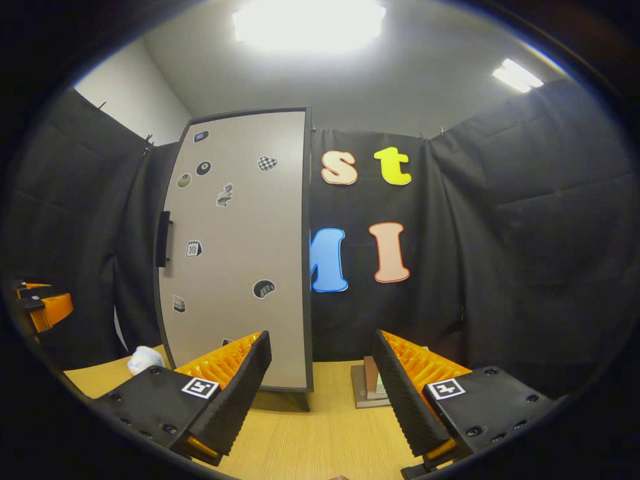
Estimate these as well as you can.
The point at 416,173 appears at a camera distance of 38.2 in.
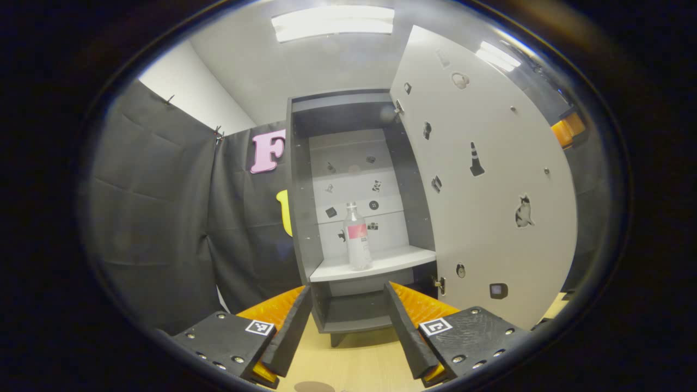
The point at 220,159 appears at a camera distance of 40.0 in.
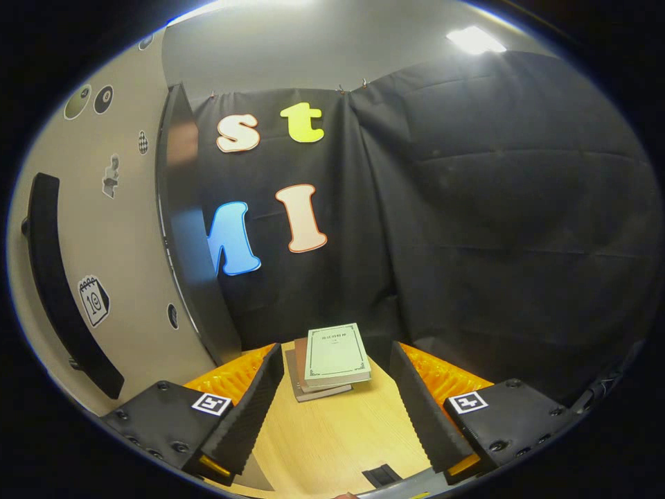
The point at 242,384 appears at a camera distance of 3.4 in.
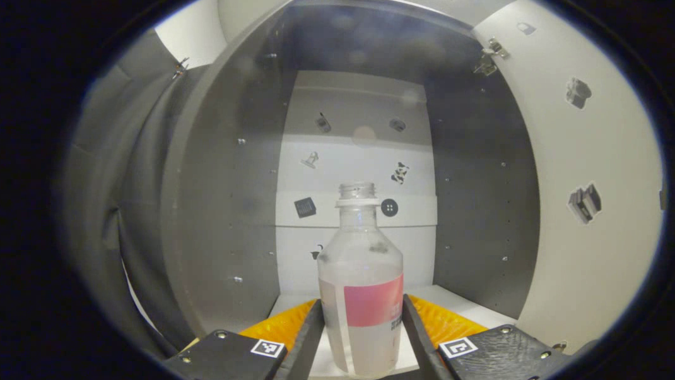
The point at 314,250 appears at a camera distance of 15.5 in.
